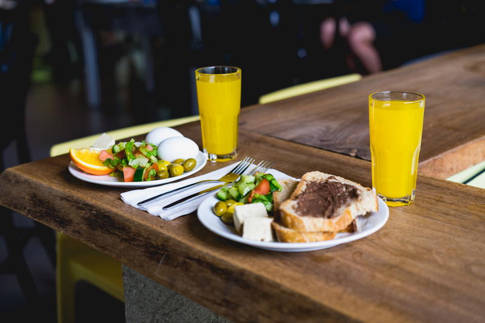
Query: what is distance of the toasted bread slice at (325, 203) to the camera
Report lengths in inches. A rough figure will do. Return JSON.
Result: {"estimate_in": 38}
Query: How far do you reckon the tall drinking glass at (395, 143) is from the white paper napkin at (170, 199) (inches)? A rough figure will do. Return JSON.
Result: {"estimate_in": 13}
Query: For this image, determine the depth of the spot at (223, 260). Report lengths in inches. A rough figure will do. Return JSON.
Result: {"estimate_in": 37}
Query: The tall drinking glass at (395, 143) further away than the large white plate at (341, 238)? Return JSON.
Result: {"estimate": true}
Query: Please determine how far apart the large white plate at (341, 238) and the fork at (221, 180) are. Report lengths in inches. A rough figure will do. Return JSON.
Result: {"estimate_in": 11}
Query: the depth at the fork at (221, 180) (inches)? A rough figure will do. Return JSON.
Result: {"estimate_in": 45}
Query: From where this photo was taken, how far away is the white paper napkin (inches)? A rough figure will do. Return JSON.
Result: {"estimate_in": 42}
Query: Of the spot at (451, 197) and the spot at (434, 259), which has the smaller depth? Return JSON.
Result: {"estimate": "spot at (434, 259)"}
